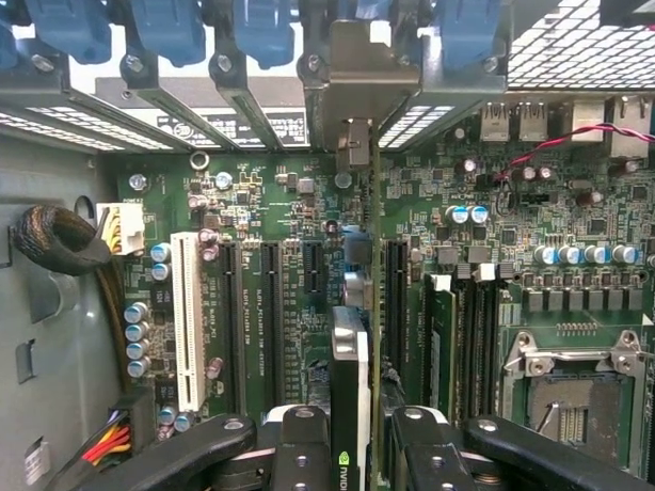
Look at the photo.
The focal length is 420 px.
pixel (x=529, y=312) vs the gpu @ (x=350, y=400) closest: The gpu @ (x=350, y=400)
pixel (x=531, y=96) vs pixel (x=310, y=52) closest: Pixel (x=310, y=52)
pixel (x=645, y=203) vs pixel (x=31, y=210) closest: Pixel (x=31, y=210)
Euclidean distance the motherboard @ (x=501, y=212) to the gpu @ (x=350, y=400): 13.1 cm
range pixel (x=312, y=301) to pixel (x=310, y=52): 13.7 cm
depth at the motherboard @ (x=501, y=212): 20.8 cm
depth reading for pixel (x=549, y=374): 21.5 cm
